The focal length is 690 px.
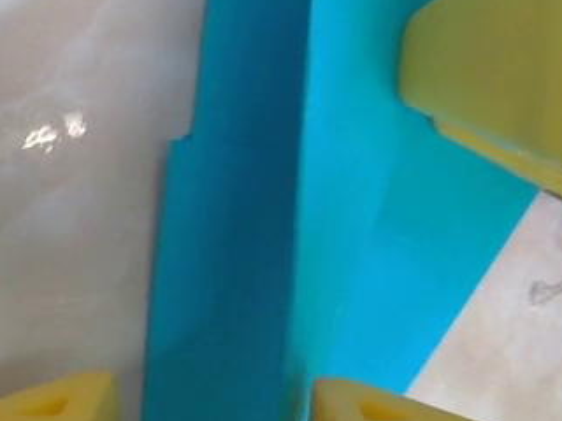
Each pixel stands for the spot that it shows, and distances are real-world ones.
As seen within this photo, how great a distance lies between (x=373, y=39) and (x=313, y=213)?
3.3 centimetres

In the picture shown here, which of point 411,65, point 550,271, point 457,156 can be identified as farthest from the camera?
point 550,271

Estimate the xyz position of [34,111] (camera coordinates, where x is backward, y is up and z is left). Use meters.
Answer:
(-0.095, 0.014, 0.035)

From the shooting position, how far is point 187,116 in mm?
110

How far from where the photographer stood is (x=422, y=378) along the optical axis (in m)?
0.14

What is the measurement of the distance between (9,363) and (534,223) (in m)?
0.12

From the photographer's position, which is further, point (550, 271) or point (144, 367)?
point (550, 271)

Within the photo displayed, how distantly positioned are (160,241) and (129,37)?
32mm

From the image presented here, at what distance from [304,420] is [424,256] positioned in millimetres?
42

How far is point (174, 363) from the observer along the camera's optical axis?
0.11m

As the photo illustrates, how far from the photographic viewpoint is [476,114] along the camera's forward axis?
0.306ft

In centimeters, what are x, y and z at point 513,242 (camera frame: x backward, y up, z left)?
(-16.1, -0.7, -5.2)

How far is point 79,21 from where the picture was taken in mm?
99

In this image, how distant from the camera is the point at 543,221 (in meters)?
0.17

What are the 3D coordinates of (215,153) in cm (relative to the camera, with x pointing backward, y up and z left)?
(-11.2, 0.9, 1.1)

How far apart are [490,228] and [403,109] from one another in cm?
3.8

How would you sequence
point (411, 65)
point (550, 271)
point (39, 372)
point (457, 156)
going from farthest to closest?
point (550, 271)
point (457, 156)
point (411, 65)
point (39, 372)

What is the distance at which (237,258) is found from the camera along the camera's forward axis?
0.11m

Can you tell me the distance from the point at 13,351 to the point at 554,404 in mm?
129

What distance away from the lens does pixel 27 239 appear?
0.10 m

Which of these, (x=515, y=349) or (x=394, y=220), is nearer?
(x=394, y=220)

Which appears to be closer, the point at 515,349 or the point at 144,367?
the point at 144,367

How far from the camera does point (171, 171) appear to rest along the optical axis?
10.8cm
